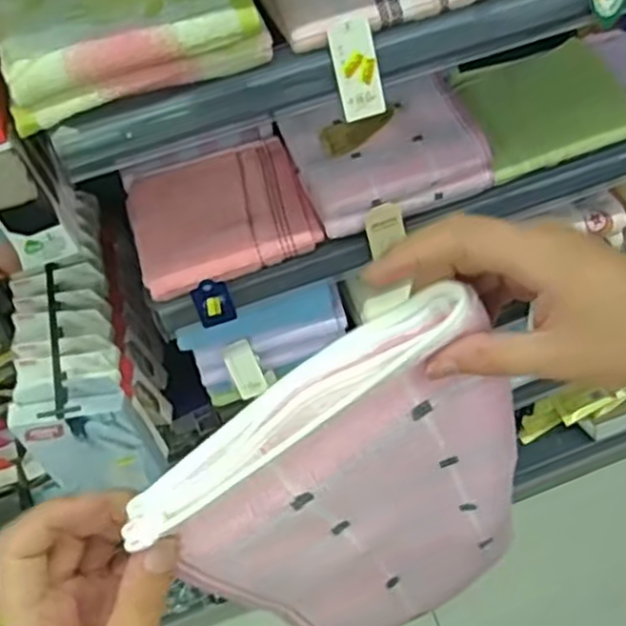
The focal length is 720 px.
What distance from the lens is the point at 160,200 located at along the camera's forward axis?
32.55 inches

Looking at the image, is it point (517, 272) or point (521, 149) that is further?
point (521, 149)

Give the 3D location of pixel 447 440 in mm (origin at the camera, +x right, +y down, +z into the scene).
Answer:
(69, 64, 360)

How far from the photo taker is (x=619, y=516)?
1662 millimetres

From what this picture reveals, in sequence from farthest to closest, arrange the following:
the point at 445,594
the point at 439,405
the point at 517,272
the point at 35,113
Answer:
the point at 35,113
the point at 445,594
the point at 439,405
the point at 517,272

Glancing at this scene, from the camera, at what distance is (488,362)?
0.304m

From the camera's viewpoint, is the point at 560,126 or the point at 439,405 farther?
the point at 560,126

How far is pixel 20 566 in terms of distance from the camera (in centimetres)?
30.5

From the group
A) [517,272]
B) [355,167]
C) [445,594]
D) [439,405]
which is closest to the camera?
[517,272]

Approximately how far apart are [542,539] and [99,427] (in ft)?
4.288

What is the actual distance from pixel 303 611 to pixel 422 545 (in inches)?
3.23

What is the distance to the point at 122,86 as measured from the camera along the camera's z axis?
0.557 m

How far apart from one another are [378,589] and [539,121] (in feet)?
1.953

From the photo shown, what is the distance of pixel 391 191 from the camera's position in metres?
0.750

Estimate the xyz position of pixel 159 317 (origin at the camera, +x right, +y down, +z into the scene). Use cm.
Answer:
(-16.1, 0.5, 78.8)

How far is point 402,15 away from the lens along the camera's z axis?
23.07 inches

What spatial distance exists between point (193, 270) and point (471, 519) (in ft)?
1.440

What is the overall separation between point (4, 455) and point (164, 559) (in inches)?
32.81

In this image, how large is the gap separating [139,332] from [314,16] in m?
0.546

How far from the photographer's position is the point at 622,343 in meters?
0.285

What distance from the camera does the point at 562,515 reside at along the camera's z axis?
1736 millimetres

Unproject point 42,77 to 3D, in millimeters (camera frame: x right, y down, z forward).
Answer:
(-190, -167, 529)

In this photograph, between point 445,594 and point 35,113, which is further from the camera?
point 35,113
